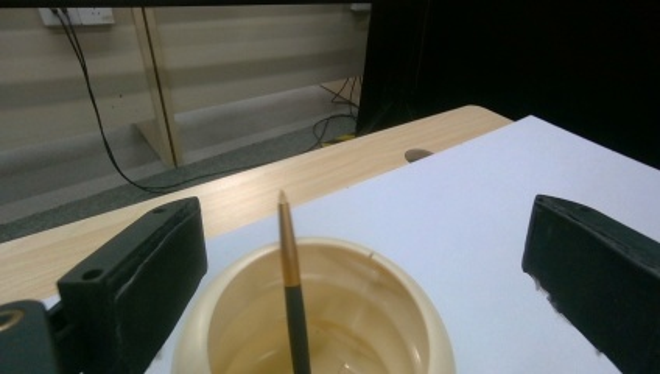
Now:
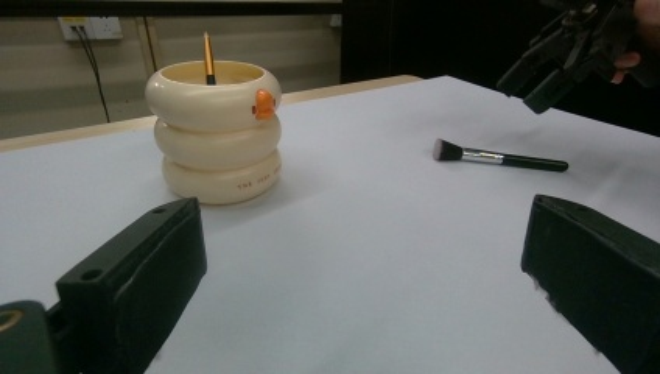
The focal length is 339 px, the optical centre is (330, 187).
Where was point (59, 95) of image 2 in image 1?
[40, 90]
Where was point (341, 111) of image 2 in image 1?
[429, 199]
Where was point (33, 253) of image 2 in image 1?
out of view
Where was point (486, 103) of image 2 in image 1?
[606, 175]
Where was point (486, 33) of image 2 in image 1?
[546, 38]
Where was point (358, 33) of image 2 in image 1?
[388, 25]
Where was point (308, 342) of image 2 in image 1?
out of view
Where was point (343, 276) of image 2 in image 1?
out of view
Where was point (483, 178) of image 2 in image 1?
out of view
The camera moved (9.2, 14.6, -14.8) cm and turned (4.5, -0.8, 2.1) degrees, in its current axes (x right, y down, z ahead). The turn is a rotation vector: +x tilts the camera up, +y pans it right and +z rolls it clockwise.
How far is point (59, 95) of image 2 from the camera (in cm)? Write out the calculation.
Same point in image 1: (40, 90)
Lens distortion: small
With the camera's turn undone = (40, 90) rotated by (-4.5, 0.8, -2.1) degrees = (50, 129)
Disparity in y = 129 - 95 = 34 px
Pixels from centre = 129 - 187 = -58 px
Depth = (focal length · move down - pixels from centre · move ahead) / disparity = (339 · 14.6 - (-58) · (-14.8)) / 34 = (4949.4 - 858.4) / 34 = 4091 / 34 = 120.3 cm
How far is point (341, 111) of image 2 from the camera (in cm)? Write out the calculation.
Same point in image 1: (429, 199)
Lens distortion: small
With the camera's turn undone = (429, 199) rotated by (-4.5, 0.8, -2.1) degrees = (436, 222)
Disparity in y = 222 - 111 = 111 px
Pixels from centre = 222 - 187 = 35 px
Depth = (focal length · move down - pixels from centre · move ahead) / disparity = (339 · 14.6 - 35 · (-14.8)) / 111 = (4949.4 - (-518)) / 111 = 5467.4 / 111 = 49.3 cm
